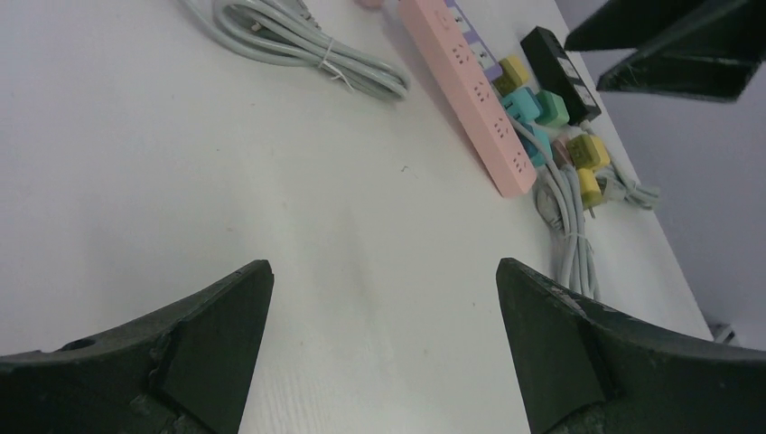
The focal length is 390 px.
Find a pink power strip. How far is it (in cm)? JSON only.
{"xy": [426, 17], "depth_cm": 36.2}
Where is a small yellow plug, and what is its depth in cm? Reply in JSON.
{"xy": [586, 148], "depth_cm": 47.0}
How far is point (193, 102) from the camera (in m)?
0.268
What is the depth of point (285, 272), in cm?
26.2
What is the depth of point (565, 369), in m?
0.093
